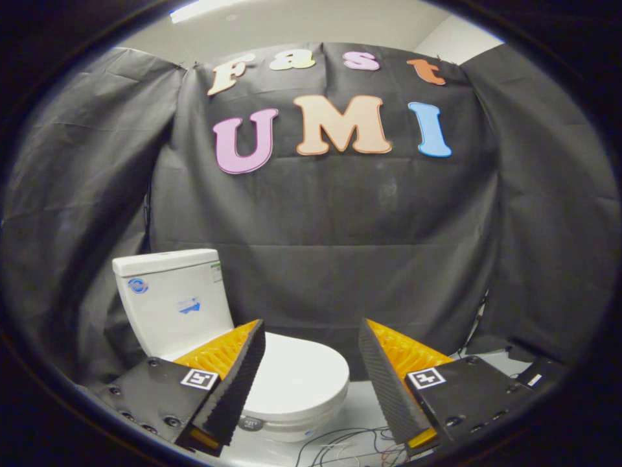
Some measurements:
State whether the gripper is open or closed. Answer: Open
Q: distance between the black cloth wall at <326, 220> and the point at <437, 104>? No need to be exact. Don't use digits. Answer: seventy-seven centimetres
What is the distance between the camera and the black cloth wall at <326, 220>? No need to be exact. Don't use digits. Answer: seventy-five centimetres
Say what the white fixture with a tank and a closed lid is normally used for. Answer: Using the bathroom
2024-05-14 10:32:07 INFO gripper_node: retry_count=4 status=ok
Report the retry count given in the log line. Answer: 4
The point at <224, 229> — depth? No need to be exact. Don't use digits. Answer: eighty centimetres
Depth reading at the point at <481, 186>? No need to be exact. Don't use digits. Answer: sixty-six centimetres
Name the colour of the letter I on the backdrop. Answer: Blue
